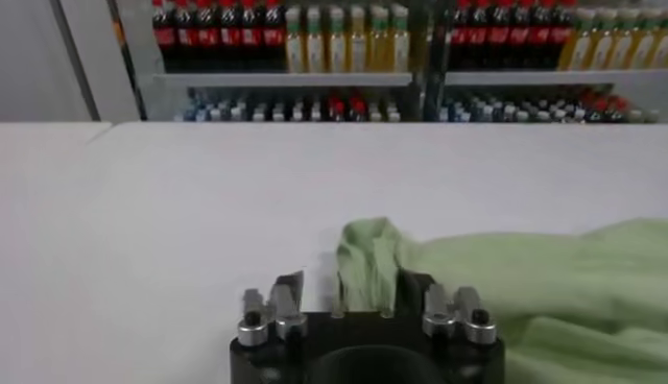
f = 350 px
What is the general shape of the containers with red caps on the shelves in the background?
They are roughly cylindrical and narrow toward the cap.
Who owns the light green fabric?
The photo does not show who owns the light green fabric.
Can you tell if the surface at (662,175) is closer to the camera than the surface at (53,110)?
yes
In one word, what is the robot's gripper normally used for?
Grasping
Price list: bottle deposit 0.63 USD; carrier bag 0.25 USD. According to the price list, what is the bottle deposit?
0.63 USD
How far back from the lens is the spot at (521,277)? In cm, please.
~26.0 cm
